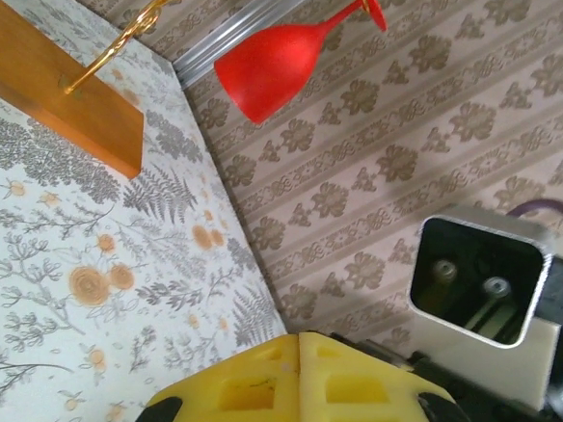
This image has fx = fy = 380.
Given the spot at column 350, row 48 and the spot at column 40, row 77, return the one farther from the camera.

I think the spot at column 350, row 48.

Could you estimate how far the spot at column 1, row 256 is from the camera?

Roughly 11.6 inches from the viewpoint.

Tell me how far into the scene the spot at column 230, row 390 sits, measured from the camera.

2.8 inches, roughly.

